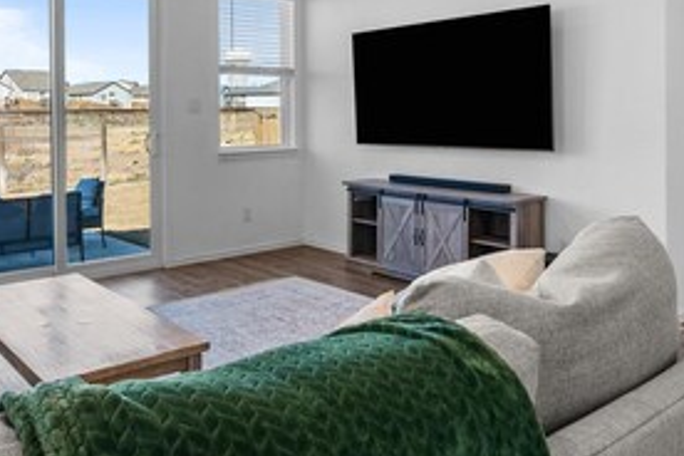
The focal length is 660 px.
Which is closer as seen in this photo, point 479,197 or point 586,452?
point 586,452

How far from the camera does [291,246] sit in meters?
5.95

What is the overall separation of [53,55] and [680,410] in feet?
13.5

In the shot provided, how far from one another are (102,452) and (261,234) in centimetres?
513

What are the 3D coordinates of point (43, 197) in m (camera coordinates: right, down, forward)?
(-2.07, -0.21, 4.29)

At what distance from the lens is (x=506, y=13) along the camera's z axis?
14.5 feet

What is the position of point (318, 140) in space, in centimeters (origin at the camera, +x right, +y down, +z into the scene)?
(-25, -81, 587)

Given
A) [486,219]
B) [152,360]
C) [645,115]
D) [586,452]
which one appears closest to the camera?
[586,452]

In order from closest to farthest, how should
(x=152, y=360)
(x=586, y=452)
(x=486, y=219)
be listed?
(x=586, y=452)
(x=152, y=360)
(x=486, y=219)

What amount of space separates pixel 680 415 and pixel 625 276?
23 centimetres

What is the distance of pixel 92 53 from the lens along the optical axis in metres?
4.38

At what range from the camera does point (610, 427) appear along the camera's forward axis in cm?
116

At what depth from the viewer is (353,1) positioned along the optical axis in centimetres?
538

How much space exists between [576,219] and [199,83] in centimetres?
280

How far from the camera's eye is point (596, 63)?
4229mm

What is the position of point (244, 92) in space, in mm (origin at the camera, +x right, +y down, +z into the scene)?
(-861, -1173, 5504)

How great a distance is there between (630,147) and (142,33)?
330 cm

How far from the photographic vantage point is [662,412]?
1245mm

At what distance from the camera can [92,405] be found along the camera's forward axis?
656 mm

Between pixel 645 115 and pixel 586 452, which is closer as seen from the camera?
pixel 586 452

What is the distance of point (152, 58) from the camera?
471cm

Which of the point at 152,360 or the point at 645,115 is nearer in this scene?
the point at 152,360

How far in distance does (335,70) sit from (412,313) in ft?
15.6
